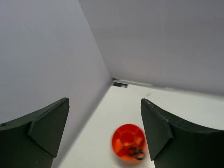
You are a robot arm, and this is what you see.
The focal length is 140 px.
1. How much farther than the red-orange container near column 125, row 140 is the surface at column 77, row 160 from the camera, in inches?
3.9
2. Estimate how far from the lens the surface at column 53, row 146 is. I need it in inches.
4.3
3. which of the surface at column 200, row 106 and the surface at column 190, row 16 does the camera see from farther away
surface at column 200, row 106
4. I'm wondering how far the surface at column 77, row 160 is from the red-orange container near column 125, row 140. I need it in inches.
11.2
